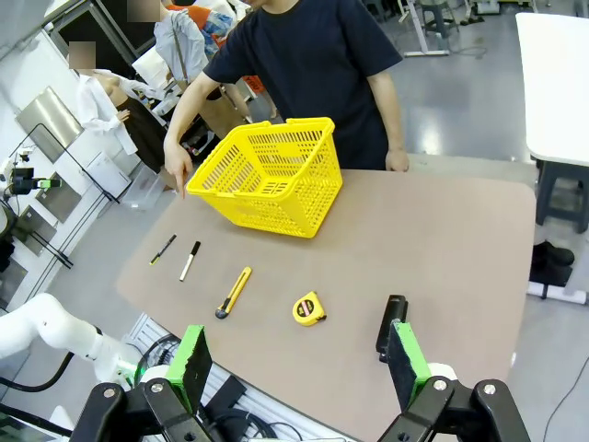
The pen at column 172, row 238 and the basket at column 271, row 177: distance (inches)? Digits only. 15.4
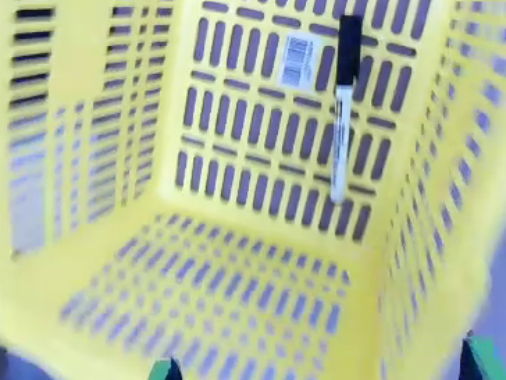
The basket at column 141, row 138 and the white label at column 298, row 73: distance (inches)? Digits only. 5.0
